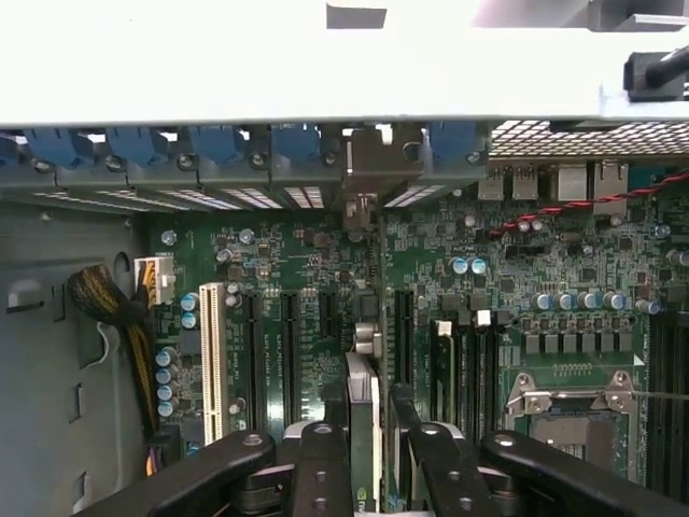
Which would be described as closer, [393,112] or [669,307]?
[393,112]

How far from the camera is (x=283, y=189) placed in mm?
137

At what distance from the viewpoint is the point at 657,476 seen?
239mm

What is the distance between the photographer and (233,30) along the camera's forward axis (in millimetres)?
77

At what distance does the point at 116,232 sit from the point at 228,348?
82 mm

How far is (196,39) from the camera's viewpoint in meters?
0.077

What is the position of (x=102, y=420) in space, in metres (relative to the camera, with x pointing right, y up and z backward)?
(-0.110, -0.072, -0.192)

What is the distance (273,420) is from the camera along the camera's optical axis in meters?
0.232

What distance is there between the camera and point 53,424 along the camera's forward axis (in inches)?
6.30

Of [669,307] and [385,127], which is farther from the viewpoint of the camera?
[669,307]

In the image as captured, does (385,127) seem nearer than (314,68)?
No

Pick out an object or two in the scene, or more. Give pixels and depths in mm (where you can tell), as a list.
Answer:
- blue slot clips (220, 145): 108 mm
- gpu (364, 382)
- green motherboard (517, 269): 234 mm
- CPU socket (571, 405): 236 mm

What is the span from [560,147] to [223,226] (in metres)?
0.167

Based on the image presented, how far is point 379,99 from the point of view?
3.15 inches

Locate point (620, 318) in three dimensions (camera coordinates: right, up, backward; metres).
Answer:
(0.156, -0.031, -0.236)

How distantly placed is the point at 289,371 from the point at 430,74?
181 mm

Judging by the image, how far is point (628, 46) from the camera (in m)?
0.081

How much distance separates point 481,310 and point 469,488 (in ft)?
0.509
